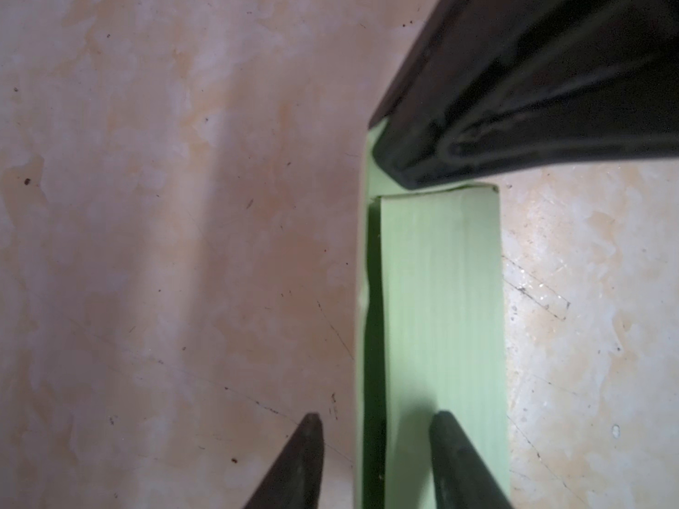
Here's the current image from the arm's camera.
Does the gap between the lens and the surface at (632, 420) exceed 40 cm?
No.
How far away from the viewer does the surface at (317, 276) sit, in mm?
201
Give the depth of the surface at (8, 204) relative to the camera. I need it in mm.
221
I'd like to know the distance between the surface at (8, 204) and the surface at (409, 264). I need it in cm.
26.2
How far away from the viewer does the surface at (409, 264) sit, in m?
0.088
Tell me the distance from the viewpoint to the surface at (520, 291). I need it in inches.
7.4
